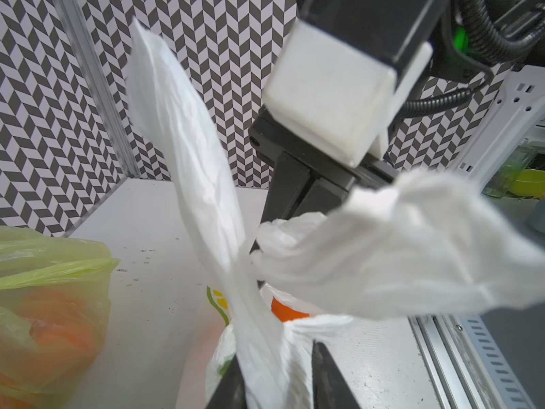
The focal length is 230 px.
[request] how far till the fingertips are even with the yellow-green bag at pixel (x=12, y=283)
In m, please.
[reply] 0.127 metres along the approach axis.
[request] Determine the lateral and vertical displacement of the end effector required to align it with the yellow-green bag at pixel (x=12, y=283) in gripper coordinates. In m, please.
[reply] Move 0.277 metres to the left and 0.081 metres down.
